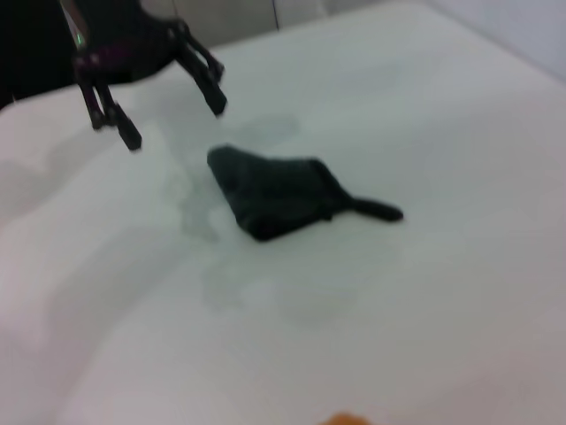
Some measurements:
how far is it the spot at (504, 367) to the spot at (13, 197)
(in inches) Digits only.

17.9

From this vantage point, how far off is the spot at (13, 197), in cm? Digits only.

52.2

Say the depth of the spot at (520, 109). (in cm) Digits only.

51.9

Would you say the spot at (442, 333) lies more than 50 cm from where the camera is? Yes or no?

no

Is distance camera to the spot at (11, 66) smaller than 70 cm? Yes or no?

no

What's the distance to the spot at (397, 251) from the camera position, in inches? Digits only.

15.9

